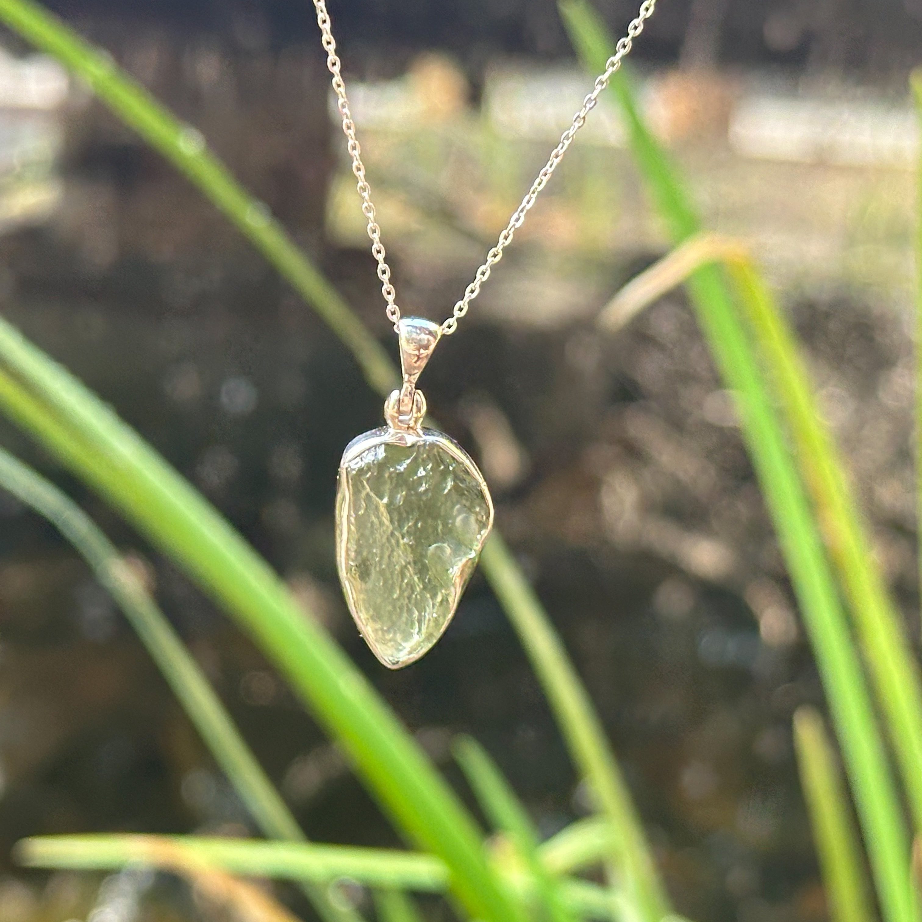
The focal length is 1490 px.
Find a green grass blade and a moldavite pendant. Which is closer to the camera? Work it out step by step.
Green grass blade: pixel (243, 860), depth ≈ 15.5 cm
Moldavite pendant: pixel (409, 519), depth ≈ 12.0 cm
Comparison: 12.0 < 15.5
Closer: moldavite pendant
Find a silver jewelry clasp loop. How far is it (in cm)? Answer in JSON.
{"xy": [411, 368], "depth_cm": 11.8}
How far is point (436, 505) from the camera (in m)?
0.12
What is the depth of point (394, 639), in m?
0.12
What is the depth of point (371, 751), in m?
0.11
